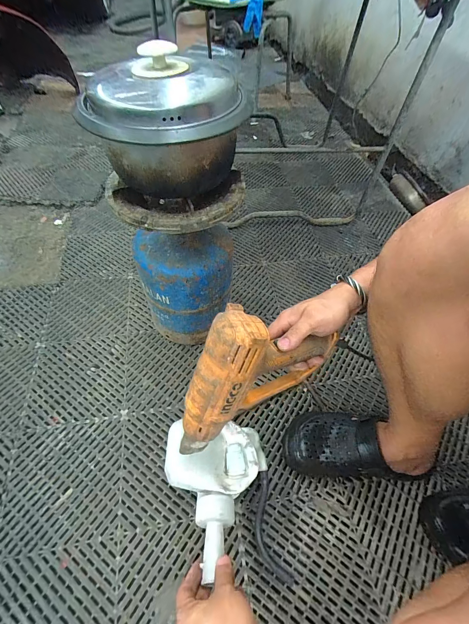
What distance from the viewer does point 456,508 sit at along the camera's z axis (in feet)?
1.606

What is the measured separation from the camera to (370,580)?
463 millimetres

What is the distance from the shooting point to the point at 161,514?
0.497 metres

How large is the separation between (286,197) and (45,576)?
120.1 cm

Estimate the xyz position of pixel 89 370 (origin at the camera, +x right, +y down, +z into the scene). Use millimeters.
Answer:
(-333, 134, 649)

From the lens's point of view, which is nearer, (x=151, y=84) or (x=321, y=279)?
(x=151, y=84)

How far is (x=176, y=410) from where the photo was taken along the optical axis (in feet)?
1.991

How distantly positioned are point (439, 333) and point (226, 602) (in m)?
0.362

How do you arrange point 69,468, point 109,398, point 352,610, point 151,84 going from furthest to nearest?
1. point 109,398
2. point 69,468
3. point 352,610
4. point 151,84

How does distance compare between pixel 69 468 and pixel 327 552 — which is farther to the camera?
pixel 69 468

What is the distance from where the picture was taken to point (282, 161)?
49.43 inches

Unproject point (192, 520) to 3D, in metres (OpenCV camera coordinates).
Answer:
(-0.073, 0.366, 0.495)

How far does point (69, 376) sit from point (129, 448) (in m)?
0.224

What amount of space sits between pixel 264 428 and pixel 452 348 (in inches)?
16.25

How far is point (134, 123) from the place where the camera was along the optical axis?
30.6 centimetres

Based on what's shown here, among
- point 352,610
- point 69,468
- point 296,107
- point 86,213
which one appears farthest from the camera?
point 296,107

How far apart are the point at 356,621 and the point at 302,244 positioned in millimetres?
871

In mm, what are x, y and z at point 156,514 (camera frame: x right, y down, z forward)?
(-137, 356, 497)

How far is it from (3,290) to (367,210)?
121.8 centimetres

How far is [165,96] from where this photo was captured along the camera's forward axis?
29.7 cm

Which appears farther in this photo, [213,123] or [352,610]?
[352,610]

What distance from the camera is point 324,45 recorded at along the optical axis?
1.972 metres

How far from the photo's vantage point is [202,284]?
0.528 m
